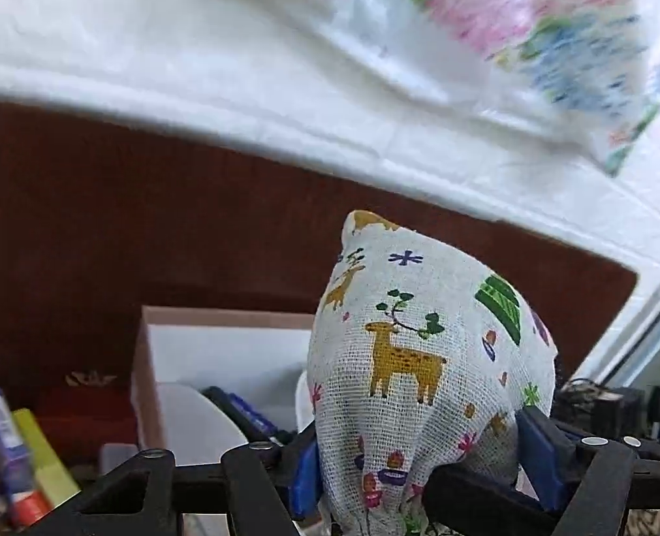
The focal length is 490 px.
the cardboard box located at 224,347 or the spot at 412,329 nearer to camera the spot at 412,329
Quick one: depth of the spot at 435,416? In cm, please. 11.4 centimetres
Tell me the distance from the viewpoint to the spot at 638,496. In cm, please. 7.3 centimetres
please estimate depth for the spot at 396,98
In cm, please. 34.9 centimetres
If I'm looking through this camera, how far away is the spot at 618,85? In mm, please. 324 millimetres
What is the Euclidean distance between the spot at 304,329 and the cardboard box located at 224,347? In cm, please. 6.9 centimetres
